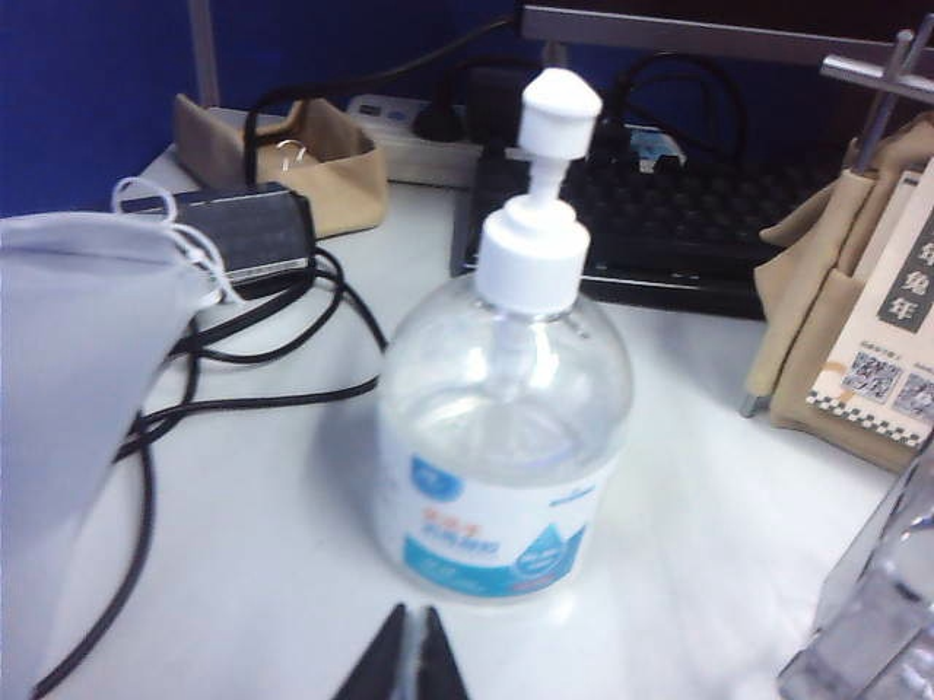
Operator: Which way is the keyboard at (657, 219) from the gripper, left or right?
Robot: The keyboard at (657, 219)? right.
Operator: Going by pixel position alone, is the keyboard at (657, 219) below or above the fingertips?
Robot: The keyboard at (657, 219) appears above the fingertips in the picture.
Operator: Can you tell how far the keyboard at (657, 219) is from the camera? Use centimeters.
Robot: Depth: 42.5 cm.
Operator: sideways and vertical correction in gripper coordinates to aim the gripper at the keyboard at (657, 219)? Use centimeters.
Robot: You'd move 12.0 cm to the right and 5.2 cm down.
